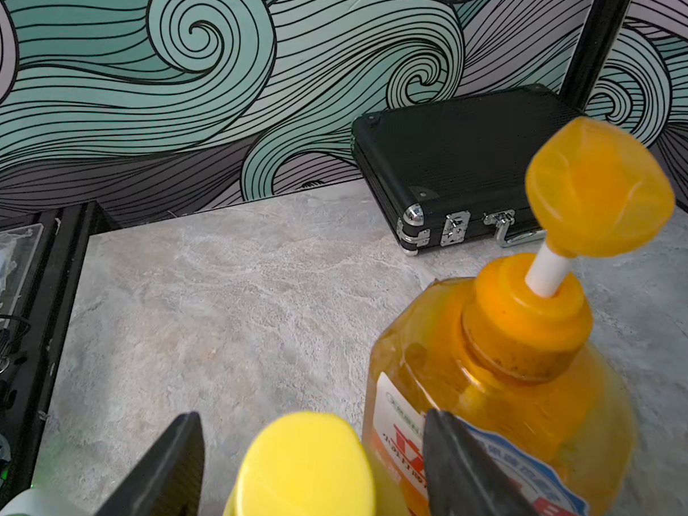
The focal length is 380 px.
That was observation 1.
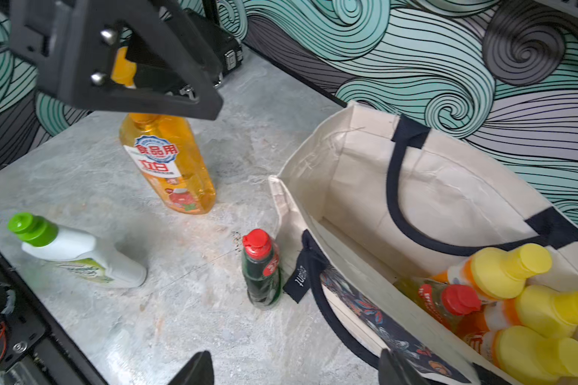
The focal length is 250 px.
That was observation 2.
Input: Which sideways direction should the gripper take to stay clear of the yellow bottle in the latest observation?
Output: left
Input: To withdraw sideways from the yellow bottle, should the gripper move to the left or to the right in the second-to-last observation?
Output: left
